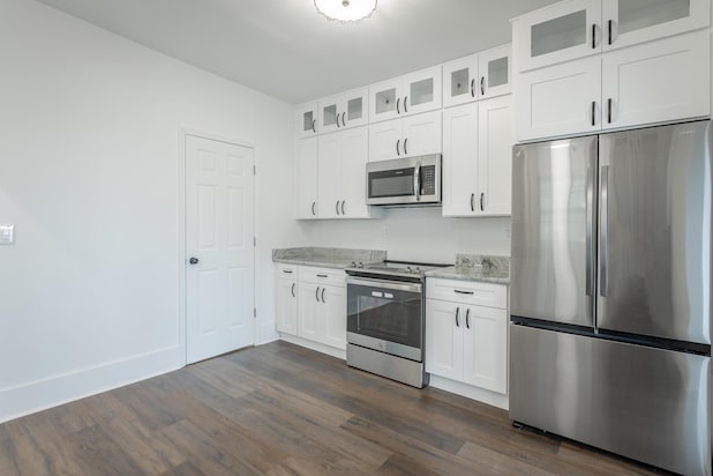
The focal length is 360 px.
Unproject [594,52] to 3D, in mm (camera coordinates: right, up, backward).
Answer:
(1427, 1108, -2123)

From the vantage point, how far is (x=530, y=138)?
2333mm

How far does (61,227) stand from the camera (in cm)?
259

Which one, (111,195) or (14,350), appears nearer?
(14,350)

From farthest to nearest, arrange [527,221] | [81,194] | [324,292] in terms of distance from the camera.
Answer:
[324,292]
[81,194]
[527,221]

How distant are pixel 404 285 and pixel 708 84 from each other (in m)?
2.15

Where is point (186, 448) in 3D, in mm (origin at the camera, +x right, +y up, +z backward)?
(-981, -1216, -2078)

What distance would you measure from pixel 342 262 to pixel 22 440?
2.58m

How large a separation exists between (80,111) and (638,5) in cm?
373

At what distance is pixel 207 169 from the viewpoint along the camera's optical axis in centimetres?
346

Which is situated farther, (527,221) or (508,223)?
(508,223)

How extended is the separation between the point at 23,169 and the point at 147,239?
911 millimetres

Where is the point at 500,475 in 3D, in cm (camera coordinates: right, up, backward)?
(75, -124, -186)

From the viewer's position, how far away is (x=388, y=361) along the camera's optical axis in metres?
3.05

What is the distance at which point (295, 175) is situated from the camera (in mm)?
4351

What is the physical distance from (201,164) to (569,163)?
3045 mm

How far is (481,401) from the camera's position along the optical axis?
105 inches

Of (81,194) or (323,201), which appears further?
(323,201)

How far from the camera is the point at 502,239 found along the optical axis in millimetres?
3129

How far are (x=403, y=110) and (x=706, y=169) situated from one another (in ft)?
7.38

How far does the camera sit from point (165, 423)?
2.34m

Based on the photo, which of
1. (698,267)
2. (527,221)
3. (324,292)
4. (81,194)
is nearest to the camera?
(698,267)

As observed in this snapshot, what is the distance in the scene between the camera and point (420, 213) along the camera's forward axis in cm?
364
